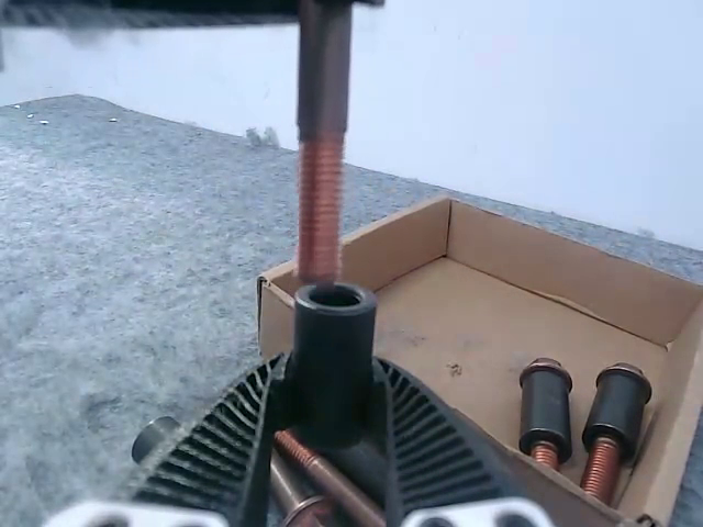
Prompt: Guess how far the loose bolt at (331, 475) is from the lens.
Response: approx. 162 millimetres

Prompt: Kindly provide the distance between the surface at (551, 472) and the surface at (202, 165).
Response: approx. 394 millimetres

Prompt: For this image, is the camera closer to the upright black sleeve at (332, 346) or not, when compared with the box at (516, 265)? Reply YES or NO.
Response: YES

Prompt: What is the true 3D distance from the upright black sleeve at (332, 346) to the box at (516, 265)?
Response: approx. 208 millimetres

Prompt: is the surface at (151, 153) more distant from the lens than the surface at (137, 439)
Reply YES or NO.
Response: YES

